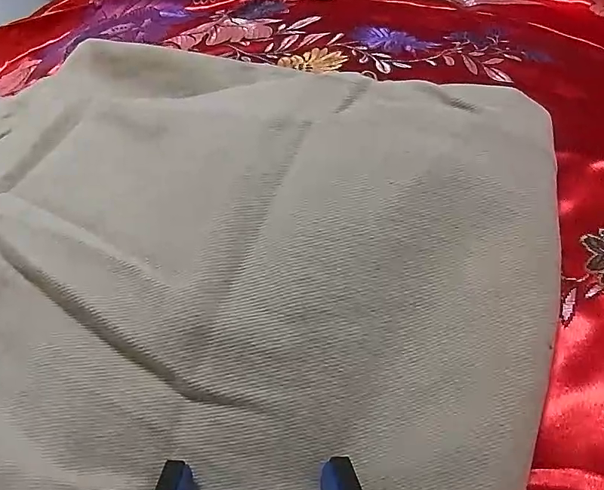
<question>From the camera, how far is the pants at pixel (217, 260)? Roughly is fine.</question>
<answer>Approx. 122 millimeters.</answer>
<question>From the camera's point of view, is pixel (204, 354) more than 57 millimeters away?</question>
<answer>Yes.</answer>
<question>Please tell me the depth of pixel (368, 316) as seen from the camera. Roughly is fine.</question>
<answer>Approx. 112 millimeters.</answer>
